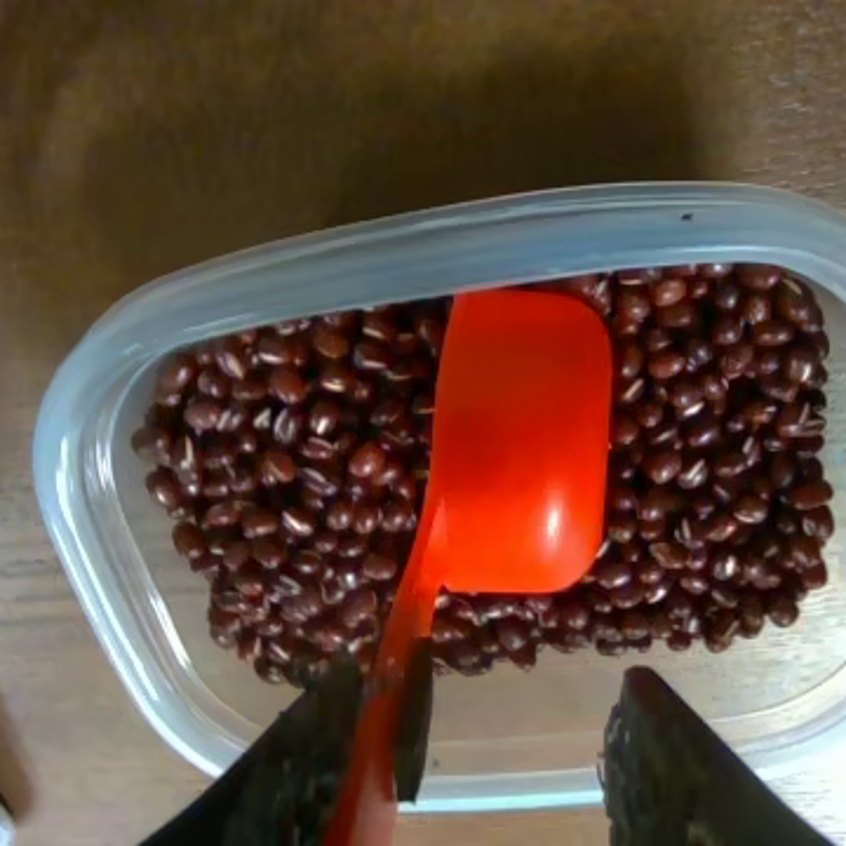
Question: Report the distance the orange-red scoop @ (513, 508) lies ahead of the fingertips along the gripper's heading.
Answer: 0.045 metres

